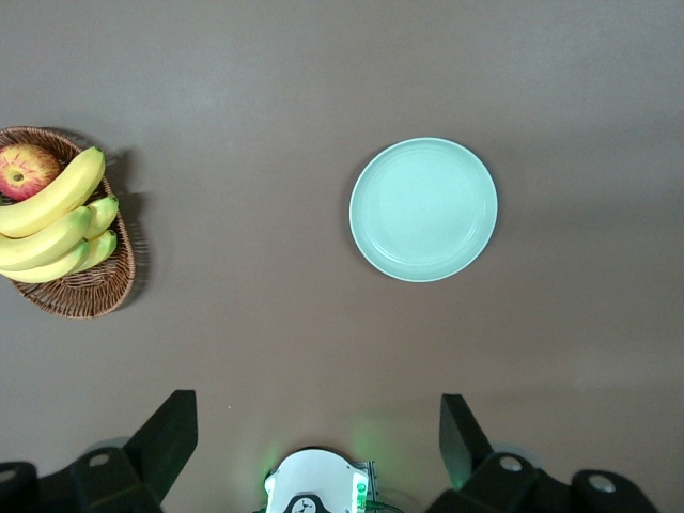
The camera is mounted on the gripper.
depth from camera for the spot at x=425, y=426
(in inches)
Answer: 27.7
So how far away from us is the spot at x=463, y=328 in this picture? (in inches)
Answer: 25.2
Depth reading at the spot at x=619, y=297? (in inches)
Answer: 24.1
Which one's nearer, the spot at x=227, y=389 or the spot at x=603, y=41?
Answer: spot at x=603, y=41
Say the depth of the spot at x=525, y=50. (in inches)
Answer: 20.2
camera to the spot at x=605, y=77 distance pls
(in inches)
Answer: 20.4
